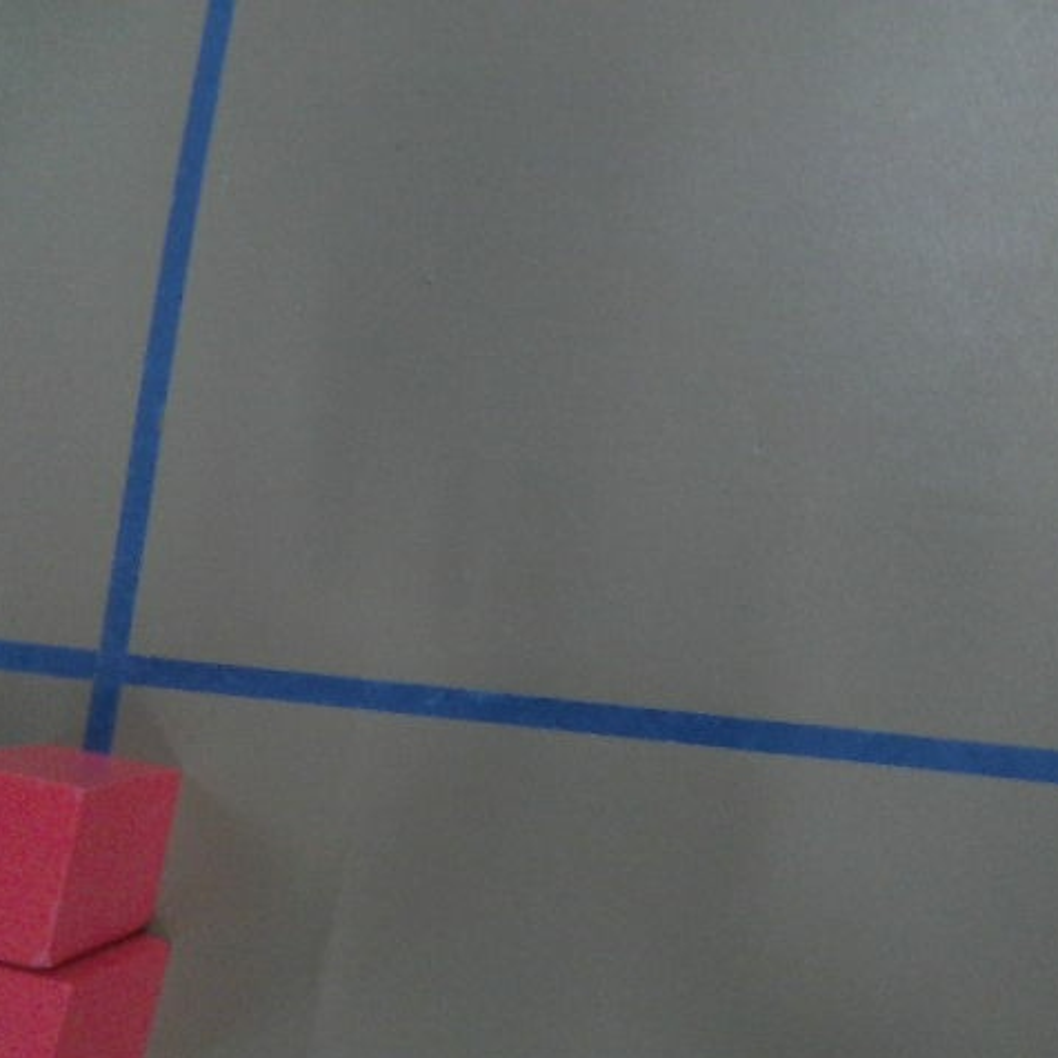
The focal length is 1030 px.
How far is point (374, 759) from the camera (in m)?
0.326
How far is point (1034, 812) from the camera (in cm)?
30.5
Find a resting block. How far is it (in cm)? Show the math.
Location: (56, 827)
Edge pixels: (65, 750), (65, 959)
Apparent size = 959 - 750 = 209 px
True size ≈ 5.9 cm
Distance from the camera = focal length × true size / apparent size = 1030 × 5.9 / 209 = 29.1 cm
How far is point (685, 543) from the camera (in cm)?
32.0
